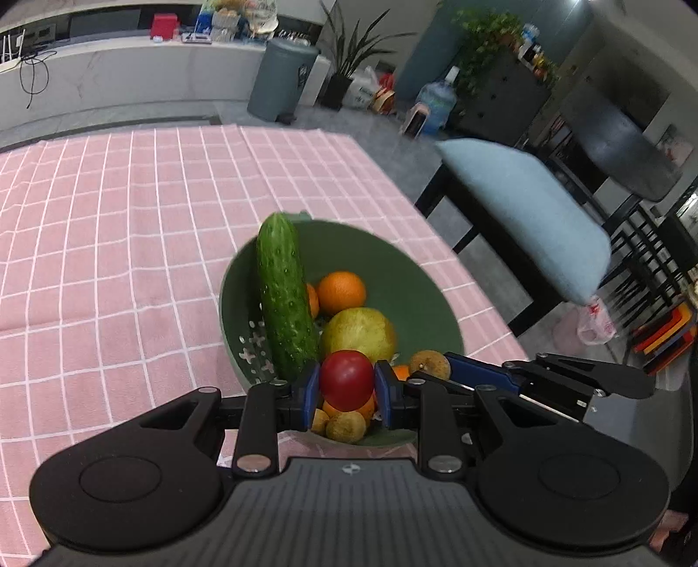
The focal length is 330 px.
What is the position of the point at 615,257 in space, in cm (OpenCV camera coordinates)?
(282.0, -36.7, 260.0)

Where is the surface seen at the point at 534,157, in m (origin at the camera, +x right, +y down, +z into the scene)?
(0.539, -0.396, 0.789)

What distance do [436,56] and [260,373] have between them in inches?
103.83

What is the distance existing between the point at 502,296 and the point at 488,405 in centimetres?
129.3

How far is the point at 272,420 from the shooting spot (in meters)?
0.08

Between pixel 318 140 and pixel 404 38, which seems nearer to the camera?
pixel 318 140

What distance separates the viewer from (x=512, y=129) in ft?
8.63

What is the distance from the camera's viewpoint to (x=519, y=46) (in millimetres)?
1867

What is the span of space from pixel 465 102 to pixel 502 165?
208.1 centimetres

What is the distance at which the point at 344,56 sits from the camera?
1.60 meters

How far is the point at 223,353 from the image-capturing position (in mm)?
255

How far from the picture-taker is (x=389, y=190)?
0.54 metres

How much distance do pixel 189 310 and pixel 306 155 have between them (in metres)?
0.35

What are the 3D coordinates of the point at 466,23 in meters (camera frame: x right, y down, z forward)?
(0.831, -1.939, 1.635)

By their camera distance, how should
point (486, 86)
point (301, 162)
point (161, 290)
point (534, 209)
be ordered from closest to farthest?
point (161, 290), point (301, 162), point (534, 209), point (486, 86)

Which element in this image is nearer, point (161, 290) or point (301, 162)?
point (161, 290)

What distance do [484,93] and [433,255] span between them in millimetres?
2487

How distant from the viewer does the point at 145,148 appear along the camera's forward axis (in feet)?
1.20

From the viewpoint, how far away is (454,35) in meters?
1.80

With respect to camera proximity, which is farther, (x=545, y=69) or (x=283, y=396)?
(x=545, y=69)

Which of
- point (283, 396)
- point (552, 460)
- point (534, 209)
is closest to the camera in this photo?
point (552, 460)

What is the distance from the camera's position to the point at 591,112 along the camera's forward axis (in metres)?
0.60

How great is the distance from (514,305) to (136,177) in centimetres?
133.5
